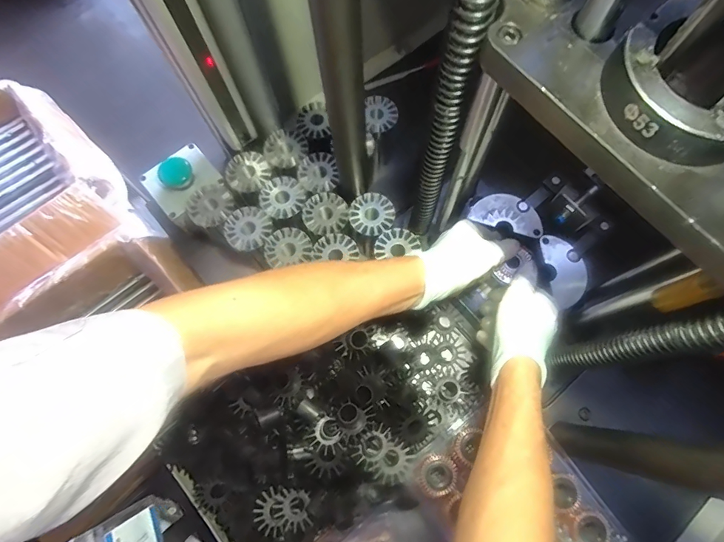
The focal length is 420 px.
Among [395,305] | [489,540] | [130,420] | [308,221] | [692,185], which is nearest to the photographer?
[692,185]

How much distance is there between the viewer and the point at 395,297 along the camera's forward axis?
381 millimetres

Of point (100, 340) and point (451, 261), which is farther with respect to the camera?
point (451, 261)

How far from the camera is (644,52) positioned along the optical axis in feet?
0.621

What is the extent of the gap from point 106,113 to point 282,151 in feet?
3.910

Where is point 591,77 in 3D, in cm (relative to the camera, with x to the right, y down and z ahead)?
(12.1, -10.2, 21.4)

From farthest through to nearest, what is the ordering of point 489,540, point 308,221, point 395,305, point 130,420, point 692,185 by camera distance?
point 308,221 > point 395,305 > point 489,540 > point 130,420 > point 692,185

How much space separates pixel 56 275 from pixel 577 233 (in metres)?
0.644

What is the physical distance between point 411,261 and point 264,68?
1.146ft

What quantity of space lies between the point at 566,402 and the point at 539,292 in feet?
0.537

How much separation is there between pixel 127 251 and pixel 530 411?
503 millimetres

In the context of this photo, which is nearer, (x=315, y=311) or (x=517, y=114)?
(x=315, y=311)

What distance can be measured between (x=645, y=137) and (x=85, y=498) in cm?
35.4

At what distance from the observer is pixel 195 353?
0.947ft

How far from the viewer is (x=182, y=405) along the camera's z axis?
1.717ft

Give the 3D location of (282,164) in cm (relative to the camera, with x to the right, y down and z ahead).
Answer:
(-9.3, -12.8, 51.5)

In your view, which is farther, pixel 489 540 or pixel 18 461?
pixel 489 540

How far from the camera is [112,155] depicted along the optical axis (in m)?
1.488

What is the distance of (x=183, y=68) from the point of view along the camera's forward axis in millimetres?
452

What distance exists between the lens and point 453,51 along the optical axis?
0.255 metres

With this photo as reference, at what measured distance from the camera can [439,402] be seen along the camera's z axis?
18.81 inches

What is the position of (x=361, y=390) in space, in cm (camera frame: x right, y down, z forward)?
(0.1, 11.9, 42.3)

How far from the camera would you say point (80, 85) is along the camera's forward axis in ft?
4.635
